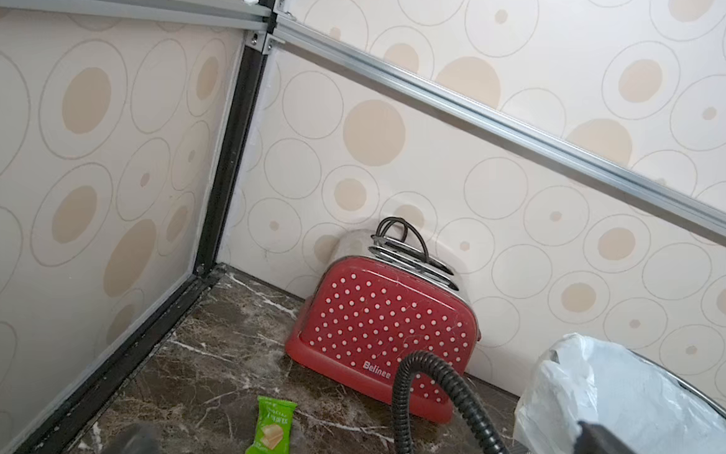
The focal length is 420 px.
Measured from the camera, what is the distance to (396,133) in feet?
2.266

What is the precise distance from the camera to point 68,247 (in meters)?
0.427

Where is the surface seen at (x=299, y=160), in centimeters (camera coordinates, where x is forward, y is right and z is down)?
(73.2, -11.3, -11.0)

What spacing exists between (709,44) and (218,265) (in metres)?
0.866

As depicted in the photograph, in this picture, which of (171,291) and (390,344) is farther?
(171,291)

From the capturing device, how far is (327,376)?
2.148 feet

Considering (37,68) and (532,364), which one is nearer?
(37,68)

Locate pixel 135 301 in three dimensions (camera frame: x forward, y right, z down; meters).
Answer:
(0.630, -0.342, 0.104)

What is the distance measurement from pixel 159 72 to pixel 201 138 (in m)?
0.174

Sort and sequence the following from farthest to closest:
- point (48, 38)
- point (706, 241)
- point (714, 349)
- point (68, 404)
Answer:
point (714, 349) → point (706, 241) → point (68, 404) → point (48, 38)

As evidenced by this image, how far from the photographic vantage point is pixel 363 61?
2.076 feet

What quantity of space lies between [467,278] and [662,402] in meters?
0.355

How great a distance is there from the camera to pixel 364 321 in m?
0.613

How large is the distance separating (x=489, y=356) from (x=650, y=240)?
34.3 centimetres

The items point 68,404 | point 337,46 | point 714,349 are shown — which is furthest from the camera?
point 714,349

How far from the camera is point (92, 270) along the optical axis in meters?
0.488

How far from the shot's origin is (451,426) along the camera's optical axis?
0.671m

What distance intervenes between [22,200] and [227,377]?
0.337 meters

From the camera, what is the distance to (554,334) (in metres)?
0.791

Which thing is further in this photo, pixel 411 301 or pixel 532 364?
pixel 532 364

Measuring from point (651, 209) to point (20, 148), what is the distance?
819mm

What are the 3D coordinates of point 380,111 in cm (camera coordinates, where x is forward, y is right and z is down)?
(68.1, 2.8, -17.8)

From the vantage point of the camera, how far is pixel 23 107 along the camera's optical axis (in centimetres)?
31.0
